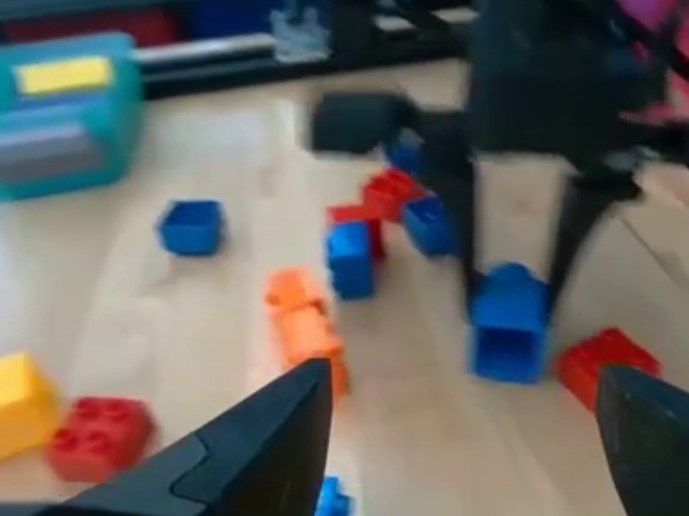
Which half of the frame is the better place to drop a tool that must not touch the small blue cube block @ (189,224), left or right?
Right.
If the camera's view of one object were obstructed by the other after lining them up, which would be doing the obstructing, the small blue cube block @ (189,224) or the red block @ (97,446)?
The red block.
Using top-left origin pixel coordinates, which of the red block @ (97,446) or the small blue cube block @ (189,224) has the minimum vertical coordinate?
The small blue cube block.
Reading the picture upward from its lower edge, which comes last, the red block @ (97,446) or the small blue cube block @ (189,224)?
The small blue cube block.
